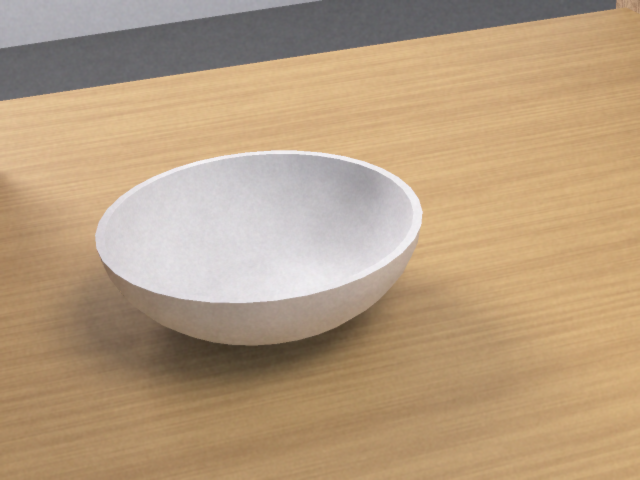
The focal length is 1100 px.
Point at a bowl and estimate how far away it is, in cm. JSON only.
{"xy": [260, 244], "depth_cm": 41.8}
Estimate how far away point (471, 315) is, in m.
0.38
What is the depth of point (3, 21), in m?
3.59
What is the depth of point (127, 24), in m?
3.72
